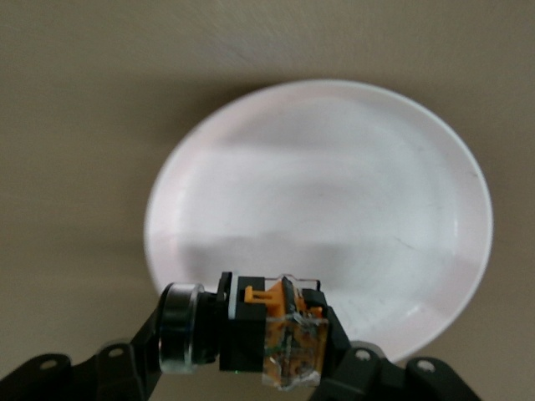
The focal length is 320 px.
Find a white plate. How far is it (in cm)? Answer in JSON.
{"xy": [337, 183], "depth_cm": 17.5}
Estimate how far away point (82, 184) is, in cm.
18.4
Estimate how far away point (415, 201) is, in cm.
17.7
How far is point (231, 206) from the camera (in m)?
0.183
